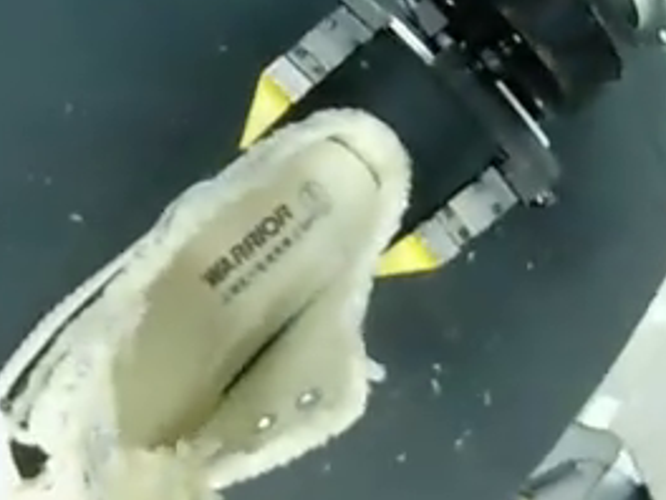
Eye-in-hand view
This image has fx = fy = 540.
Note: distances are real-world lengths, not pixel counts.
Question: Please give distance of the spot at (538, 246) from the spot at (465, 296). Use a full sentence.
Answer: The actual distance between the spot at (538, 246) and the spot at (465, 296) is close to 7.0 centimetres.

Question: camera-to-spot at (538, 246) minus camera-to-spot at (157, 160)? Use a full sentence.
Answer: Depth-wise, the spot at (538, 246) exceeds the spot at (157, 160) by 7.4 centimetres.

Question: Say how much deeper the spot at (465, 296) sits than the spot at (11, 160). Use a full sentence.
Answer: The range offset of the spot at (465, 296) beyond the spot at (11, 160) is 7.4 centimetres.

